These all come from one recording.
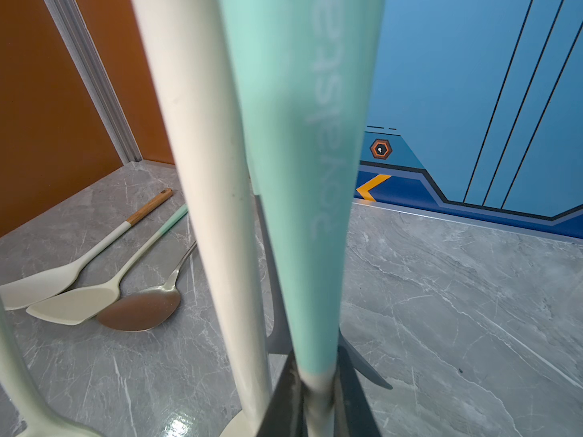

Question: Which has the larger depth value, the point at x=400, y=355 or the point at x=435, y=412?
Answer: the point at x=400, y=355

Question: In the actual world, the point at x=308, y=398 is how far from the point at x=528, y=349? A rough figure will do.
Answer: 0.42 m

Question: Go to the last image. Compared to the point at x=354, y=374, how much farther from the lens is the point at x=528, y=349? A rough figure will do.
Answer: 0.26 m

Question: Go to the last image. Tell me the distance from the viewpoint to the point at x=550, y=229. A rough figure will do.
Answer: 0.51 m

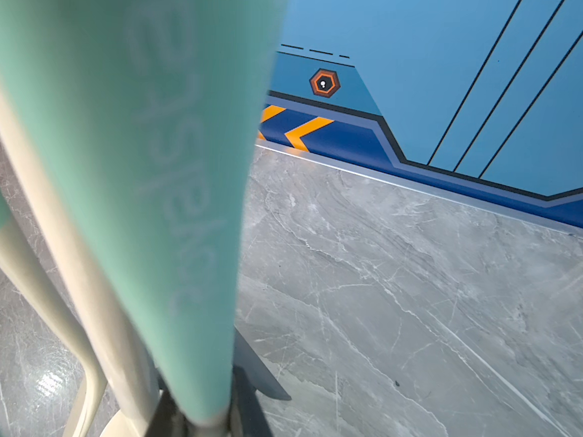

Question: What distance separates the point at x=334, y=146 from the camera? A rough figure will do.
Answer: 0.63 m

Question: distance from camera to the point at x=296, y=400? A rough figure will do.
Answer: 0.36 m

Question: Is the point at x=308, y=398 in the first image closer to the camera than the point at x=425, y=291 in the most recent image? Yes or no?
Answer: yes

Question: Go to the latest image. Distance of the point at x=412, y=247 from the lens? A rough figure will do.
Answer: 0.52 m

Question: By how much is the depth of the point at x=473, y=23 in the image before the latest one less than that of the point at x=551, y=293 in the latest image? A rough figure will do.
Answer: 0.13 m

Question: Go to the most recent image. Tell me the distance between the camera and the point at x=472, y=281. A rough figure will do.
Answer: 0.50 m

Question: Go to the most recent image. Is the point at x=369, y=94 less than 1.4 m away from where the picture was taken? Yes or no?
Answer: yes

